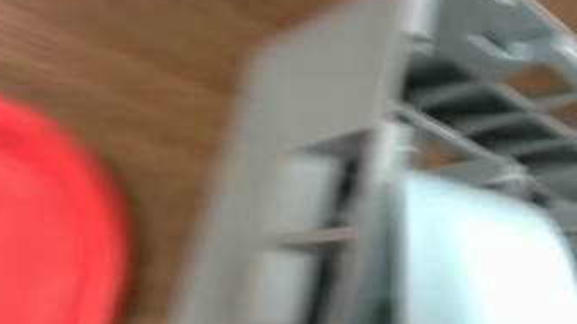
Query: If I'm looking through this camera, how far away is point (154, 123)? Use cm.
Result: 22.1 cm
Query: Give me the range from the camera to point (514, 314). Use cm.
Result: 12.8 cm
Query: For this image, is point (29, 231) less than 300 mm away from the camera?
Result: Yep
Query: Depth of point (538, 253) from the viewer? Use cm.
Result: 13.9 cm
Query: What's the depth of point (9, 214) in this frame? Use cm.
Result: 19.1 cm
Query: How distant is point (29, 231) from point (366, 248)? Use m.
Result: 0.115 m
